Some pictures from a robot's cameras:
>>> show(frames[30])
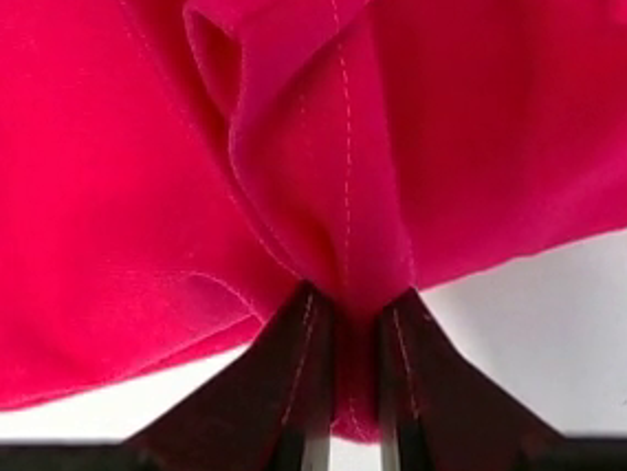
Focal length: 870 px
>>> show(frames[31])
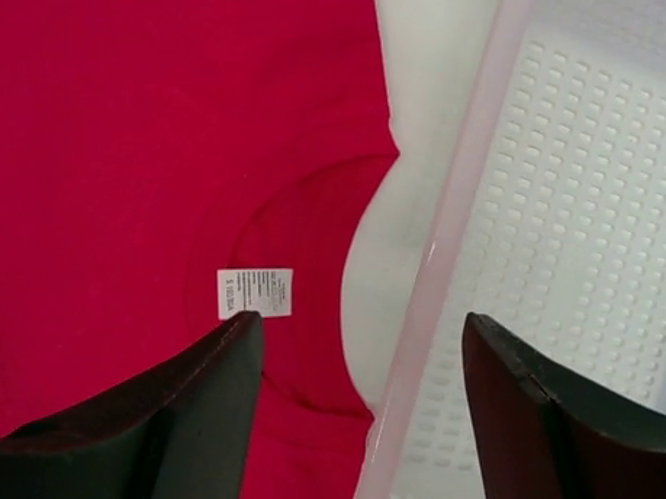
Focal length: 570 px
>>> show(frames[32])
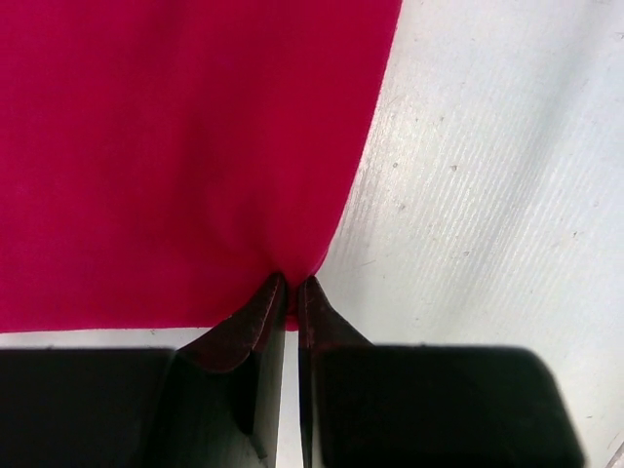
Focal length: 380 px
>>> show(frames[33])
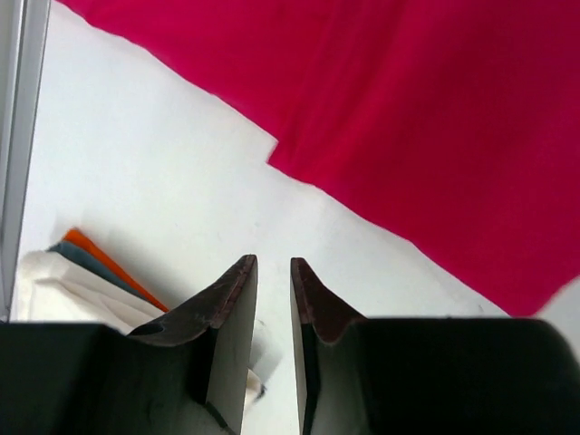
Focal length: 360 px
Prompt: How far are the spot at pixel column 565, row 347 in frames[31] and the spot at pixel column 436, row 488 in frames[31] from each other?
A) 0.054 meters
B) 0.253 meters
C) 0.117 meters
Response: C) 0.117 meters

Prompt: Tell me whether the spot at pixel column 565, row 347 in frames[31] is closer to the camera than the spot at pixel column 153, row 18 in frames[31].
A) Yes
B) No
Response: B) No

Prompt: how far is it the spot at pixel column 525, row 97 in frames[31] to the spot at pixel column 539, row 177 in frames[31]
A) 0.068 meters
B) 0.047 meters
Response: B) 0.047 meters

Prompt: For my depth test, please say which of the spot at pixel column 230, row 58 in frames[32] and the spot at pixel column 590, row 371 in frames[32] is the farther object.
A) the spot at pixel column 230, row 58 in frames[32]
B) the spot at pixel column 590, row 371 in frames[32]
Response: B) the spot at pixel column 590, row 371 in frames[32]

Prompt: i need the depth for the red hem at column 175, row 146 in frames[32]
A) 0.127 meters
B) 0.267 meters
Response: A) 0.127 meters

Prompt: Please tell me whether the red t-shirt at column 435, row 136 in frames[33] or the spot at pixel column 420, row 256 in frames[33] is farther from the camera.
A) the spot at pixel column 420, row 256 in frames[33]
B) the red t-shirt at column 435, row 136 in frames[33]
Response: A) the spot at pixel column 420, row 256 in frames[33]

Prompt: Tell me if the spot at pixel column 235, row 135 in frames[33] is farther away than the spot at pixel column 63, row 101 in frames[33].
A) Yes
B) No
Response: B) No

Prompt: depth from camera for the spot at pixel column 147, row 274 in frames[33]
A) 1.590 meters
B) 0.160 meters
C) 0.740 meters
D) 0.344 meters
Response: D) 0.344 meters

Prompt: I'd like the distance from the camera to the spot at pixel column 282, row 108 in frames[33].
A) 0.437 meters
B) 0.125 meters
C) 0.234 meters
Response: C) 0.234 meters

